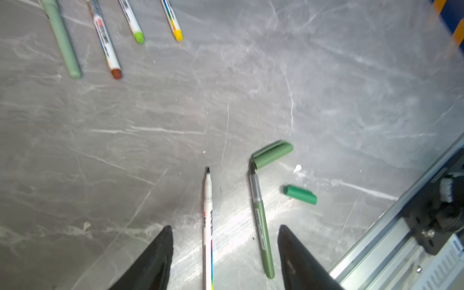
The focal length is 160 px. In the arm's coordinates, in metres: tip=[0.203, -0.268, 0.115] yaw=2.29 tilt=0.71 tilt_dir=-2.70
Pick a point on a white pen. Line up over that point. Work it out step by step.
White pen: pixel (208, 226)
Spot straight below the gripper: (208, 208)
Error right in the image ≈ 0.000 m
Error up in the image ≈ -0.018 m
Image right, in the arm's axes = (cos(yaw), sin(yaw)) = (cos(2.29), sin(2.29)) = (-0.659, 0.752)
Image up, in the arm's axes = (-sin(yaw), cos(yaw)) = (-0.752, -0.659)
Move = error right · image right + error up · image up = 0.000 · (-0.659, 0.752) + (-0.018) · (-0.752, -0.659) = (0.014, 0.012) m
New position = tip + move = (0.203, -0.268) + (0.014, 0.012) = (0.217, -0.256) m
Length of the move = √(0.014² + 0.012²) = 0.018 m
Lined up before moving (within 0.02 m)? 0.018 < 0.02, so yes
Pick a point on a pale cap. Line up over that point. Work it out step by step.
Pale cap: pixel (272, 154)
Spot straight below the gripper: (208, 208)
Error right in the image ≈ 0.078 m
Error up in the image ≈ 0.059 m
Image right, in the arm's axes = (cos(yaw), sin(yaw)) = (cos(2.29), sin(2.29)) = (-0.659, 0.752)
Image up, in the arm's axes = (-sin(yaw), cos(yaw)) = (-0.752, -0.659)
Move = error right · image right + error up · image up = 0.078 · (-0.659, 0.752) + 0.059 · (-0.752, -0.659) = (-0.096, 0.020) m
New position = tip + move = (0.203, -0.268) + (-0.096, 0.020) = (0.107, -0.248) m
Length of the move = √((-0.096)² + 0.020²) = 0.098 m
Lined up before moving (within 0.02 m)? 0.098 ≥ 0.02, so no
